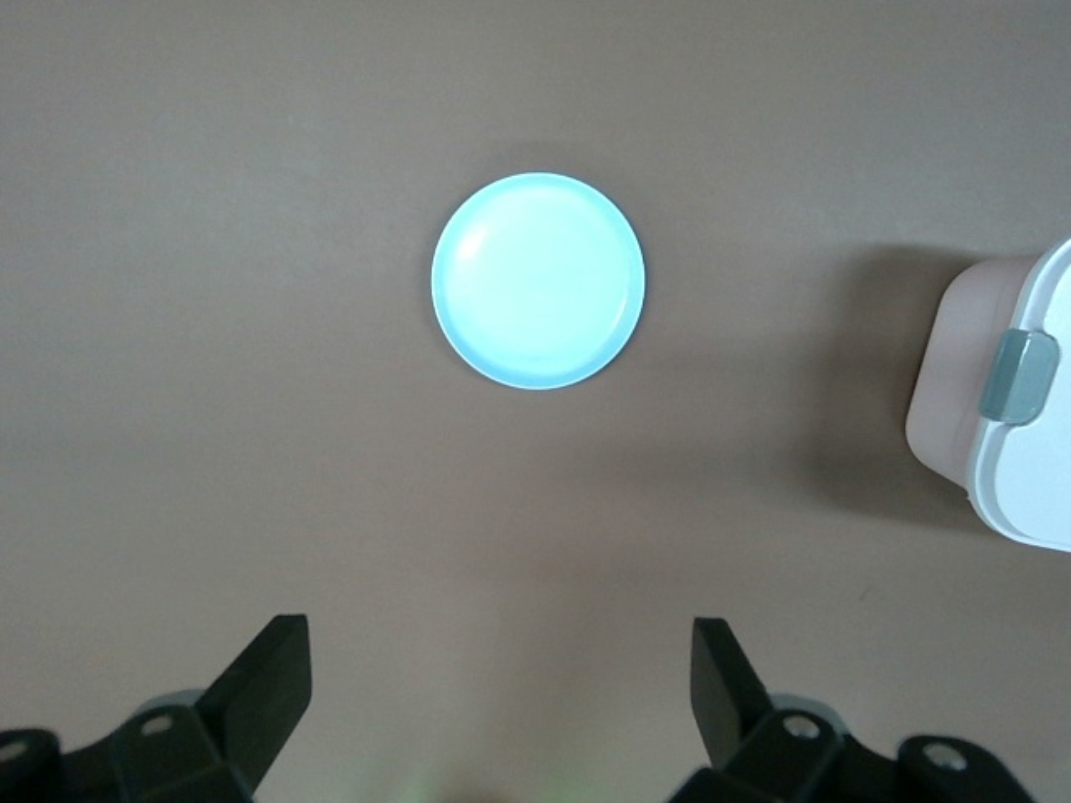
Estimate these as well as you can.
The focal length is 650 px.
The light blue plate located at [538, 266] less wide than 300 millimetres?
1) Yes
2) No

1

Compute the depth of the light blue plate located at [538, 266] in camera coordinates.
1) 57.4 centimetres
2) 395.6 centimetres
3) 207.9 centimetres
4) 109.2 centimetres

1

